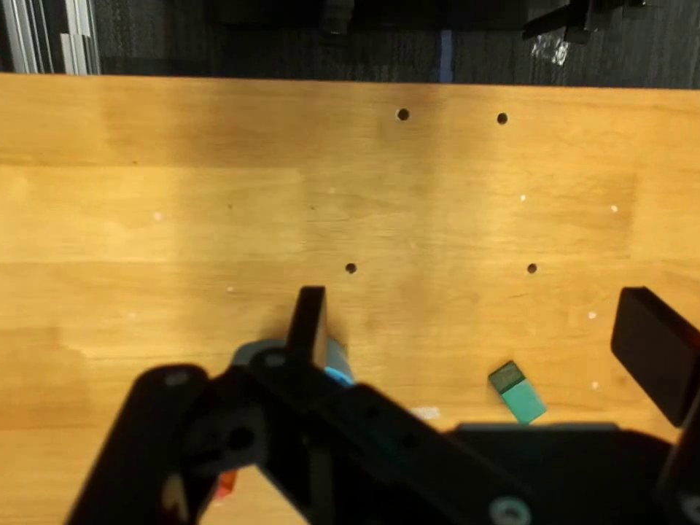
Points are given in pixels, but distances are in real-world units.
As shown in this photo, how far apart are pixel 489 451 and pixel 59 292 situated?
0.45 m

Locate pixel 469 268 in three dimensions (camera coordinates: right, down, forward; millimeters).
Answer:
(107, 6, 472)

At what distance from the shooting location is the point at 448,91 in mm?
442

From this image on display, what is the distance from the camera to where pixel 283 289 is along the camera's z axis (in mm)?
462

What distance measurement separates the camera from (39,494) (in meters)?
0.49

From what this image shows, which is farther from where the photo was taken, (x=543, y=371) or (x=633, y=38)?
(x=633, y=38)

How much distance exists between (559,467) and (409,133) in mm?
388

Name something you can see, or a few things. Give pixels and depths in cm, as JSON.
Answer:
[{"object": "green cube", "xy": [523, 399], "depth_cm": 48.2}]

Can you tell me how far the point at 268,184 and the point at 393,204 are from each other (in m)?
0.11

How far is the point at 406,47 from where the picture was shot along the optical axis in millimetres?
1087

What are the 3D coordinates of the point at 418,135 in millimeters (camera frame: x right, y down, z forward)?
(57, -106, 446)

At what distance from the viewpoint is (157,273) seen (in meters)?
0.45

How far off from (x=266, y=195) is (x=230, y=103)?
78 millimetres

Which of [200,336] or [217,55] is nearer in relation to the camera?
[200,336]

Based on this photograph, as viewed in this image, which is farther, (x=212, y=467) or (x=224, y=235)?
(x=224, y=235)

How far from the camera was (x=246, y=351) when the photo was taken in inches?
18.26

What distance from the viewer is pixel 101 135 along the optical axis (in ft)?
1.43

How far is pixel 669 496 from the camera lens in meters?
0.07
